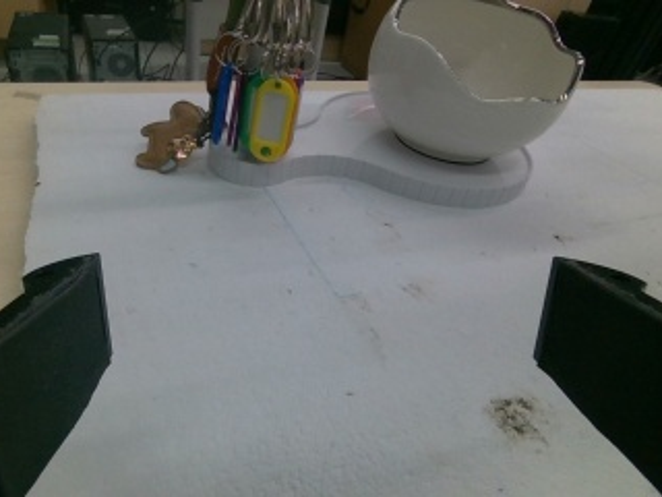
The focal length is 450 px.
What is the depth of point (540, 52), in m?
0.320
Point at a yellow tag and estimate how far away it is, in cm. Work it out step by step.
Pixel: (276, 98)
Endpoints: (269, 161), (277, 78)
Apparent size = sqrt((277 - 269)^2 + (161 - 78)^2) = 83 px
Actual size: about 4.8 cm
Depth = focal length * actual size / apparent size = 450 * 4.8 / 83 = 26.0 cm
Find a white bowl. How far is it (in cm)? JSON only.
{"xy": [476, 71], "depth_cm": 35.7}
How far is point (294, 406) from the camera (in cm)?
17.0
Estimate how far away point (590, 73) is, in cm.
226.8
